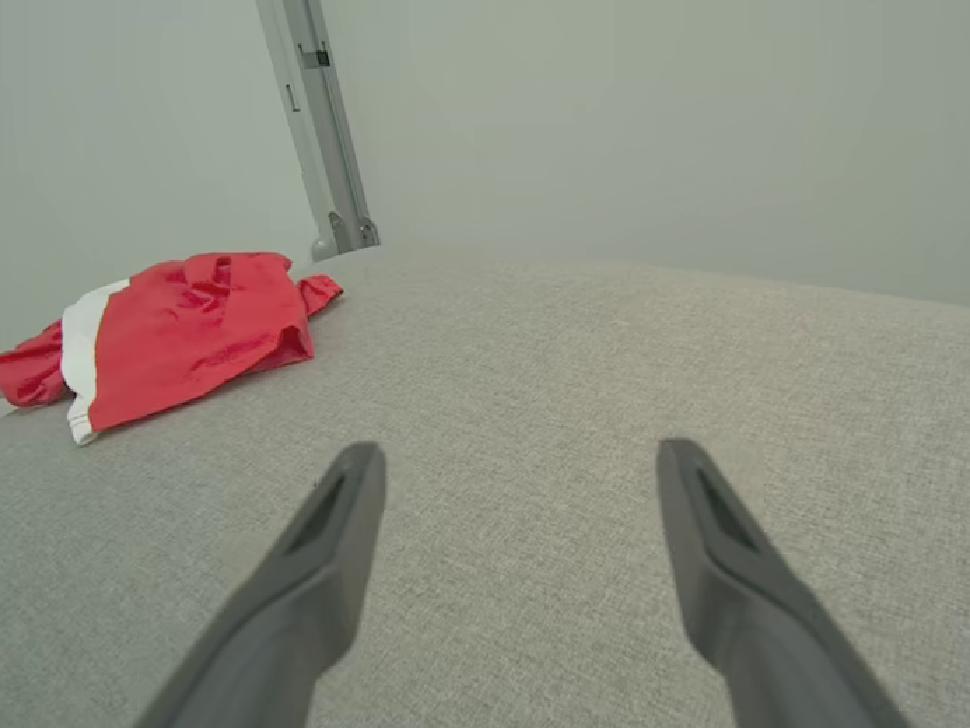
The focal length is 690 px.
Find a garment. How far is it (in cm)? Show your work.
Pixel: (199, 322)
Edge pixels: (5, 397), (325, 276)
Size in pixels = √((325 - 5)² + (397 - 276)²) = 342 px
Real size ≈ 22.4 cm
Depth = focal length · real size / size in pixels = 690 · 22.4 / 342 = 45.2 cm
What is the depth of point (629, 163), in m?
0.842
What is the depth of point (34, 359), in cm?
47.7
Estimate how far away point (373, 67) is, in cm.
101.5
